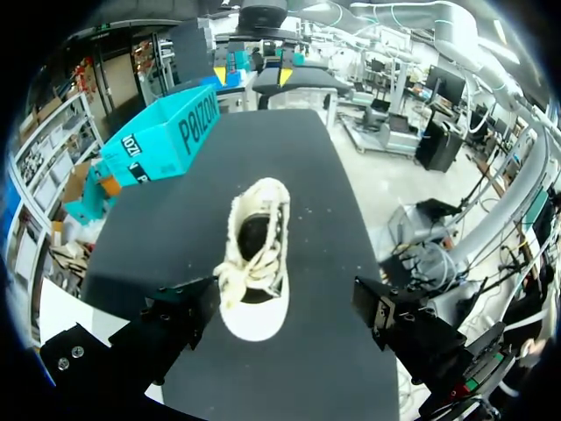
Question: How far would I have to move to get from the shoe @ <255, 264> to the shoebox @ <167, 135> in a straight line in inches?
Answer: approximately 14.1 inches

Question: please estimate depth for the shoe @ <255, 264>
In inches, please.
Answer: approximately 8.1 inches

Question: How far is pixel <380, 298> from me, looking through this camera in inches?
Answer: approximately 2.7 inches

Question: Looking at this photo, what's the depth of the shoebox @ <167, 135> in inches?
Answer: approximately 13.1 inches

Question: Need to know the nearer one: pixel <341, 285> or pixel <191, 294>.
Answer: pixel <191, 294>

Question: Which is the far one, pixel <390, 177> or pixel <297, 324>?
Answer: pixel <390, 177>

